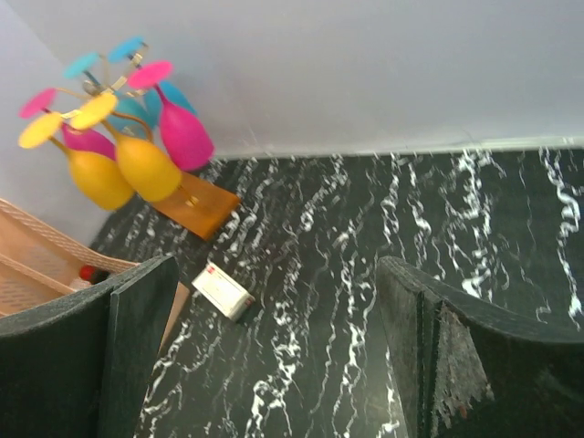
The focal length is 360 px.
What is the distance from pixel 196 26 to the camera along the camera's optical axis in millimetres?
676

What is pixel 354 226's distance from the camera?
26.20 inches

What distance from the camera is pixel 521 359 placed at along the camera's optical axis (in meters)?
0.06

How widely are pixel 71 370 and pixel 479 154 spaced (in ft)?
2.39

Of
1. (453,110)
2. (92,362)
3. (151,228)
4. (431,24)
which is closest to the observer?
(92,362)

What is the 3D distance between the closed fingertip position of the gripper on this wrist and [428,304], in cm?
6.9

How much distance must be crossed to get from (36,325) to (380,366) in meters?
0.51

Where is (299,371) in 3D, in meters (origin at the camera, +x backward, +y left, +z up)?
(-0.545, -0.011, -0.228)

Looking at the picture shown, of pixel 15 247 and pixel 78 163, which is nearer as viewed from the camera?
pixel 78 163

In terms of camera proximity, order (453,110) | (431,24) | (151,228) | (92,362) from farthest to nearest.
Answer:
(151,228)
(453,110)
(431,24)
(92,362)

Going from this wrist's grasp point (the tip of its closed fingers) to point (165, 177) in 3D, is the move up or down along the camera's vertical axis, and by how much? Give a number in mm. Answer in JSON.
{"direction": "up", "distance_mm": 92}

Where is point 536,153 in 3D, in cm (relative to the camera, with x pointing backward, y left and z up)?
(-62.8, -43.1, 12.2)

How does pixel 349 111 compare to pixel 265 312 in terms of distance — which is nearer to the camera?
pixel 265 312

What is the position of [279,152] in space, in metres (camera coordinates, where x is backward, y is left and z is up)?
(-0.857, 0.031, 0.166)

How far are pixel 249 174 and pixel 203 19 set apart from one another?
1.084 ft

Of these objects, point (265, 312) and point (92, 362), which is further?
point (265, 312)

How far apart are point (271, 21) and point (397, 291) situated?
0.63 m

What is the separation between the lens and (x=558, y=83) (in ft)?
1.88

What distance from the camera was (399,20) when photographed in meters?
0.57

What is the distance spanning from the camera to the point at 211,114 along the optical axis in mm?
850

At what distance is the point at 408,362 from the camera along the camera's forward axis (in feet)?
0.37

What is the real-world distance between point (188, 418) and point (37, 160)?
660mm

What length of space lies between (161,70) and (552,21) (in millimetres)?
576

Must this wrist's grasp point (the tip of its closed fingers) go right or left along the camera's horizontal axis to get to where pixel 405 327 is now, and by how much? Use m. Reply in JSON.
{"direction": "right", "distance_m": 0.044}

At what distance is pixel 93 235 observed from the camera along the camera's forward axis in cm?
91.4

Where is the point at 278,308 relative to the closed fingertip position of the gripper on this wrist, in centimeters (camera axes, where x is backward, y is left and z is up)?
(-47.0, 1.6, -13.2)

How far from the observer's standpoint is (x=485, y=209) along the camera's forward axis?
1.966 feet
